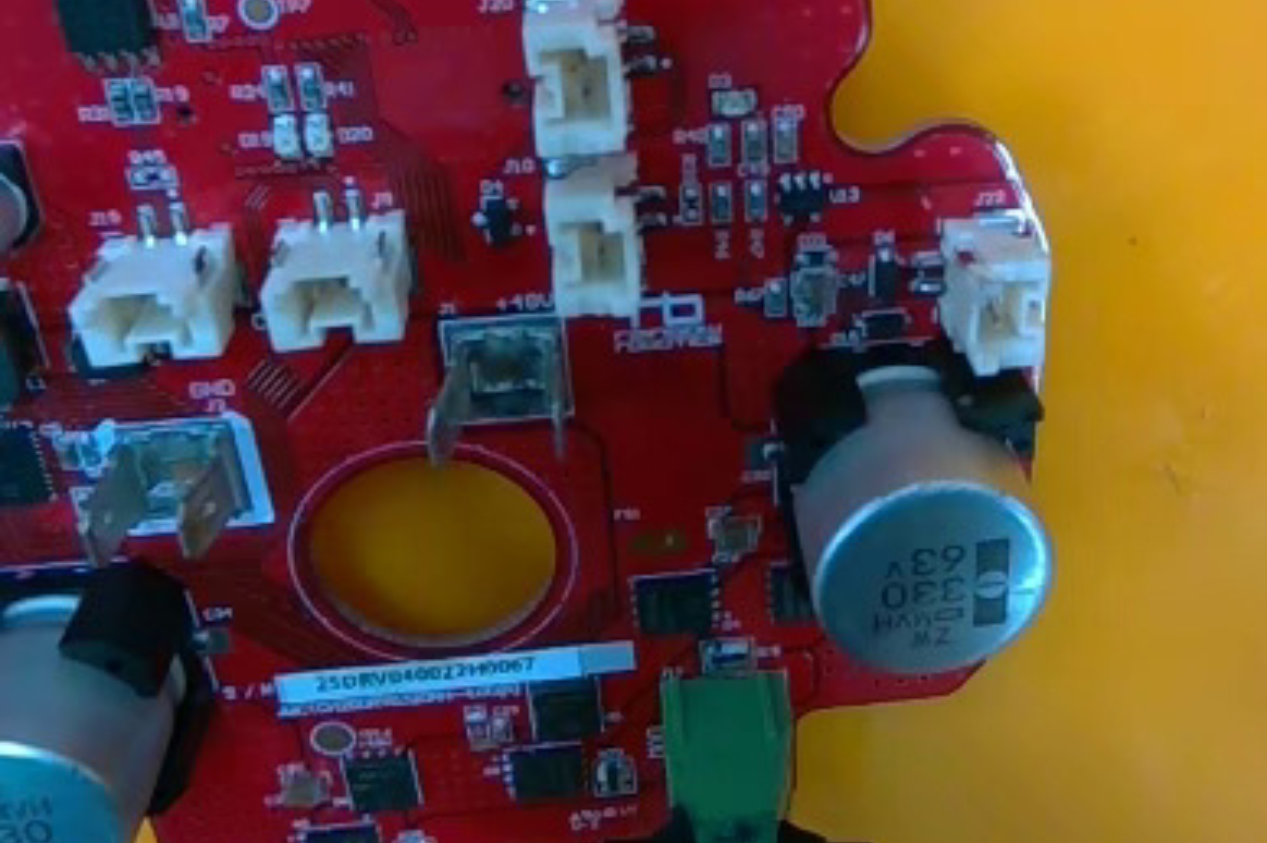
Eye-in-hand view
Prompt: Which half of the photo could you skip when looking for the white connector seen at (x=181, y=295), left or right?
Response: Right

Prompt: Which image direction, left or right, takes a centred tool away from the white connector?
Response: Right

